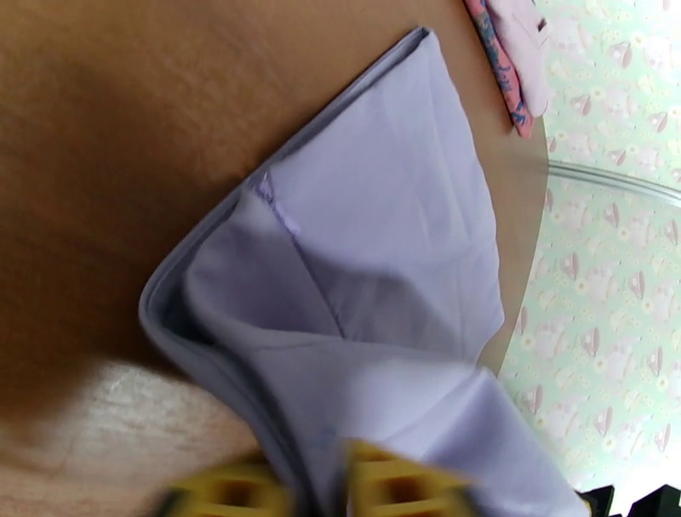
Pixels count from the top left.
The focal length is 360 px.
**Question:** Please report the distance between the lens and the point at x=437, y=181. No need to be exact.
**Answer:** Looks like 0.22 meters.

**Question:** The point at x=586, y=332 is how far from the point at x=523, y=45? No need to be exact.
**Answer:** They're about 0.64 meters apart.

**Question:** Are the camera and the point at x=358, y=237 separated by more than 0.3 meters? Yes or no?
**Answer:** no

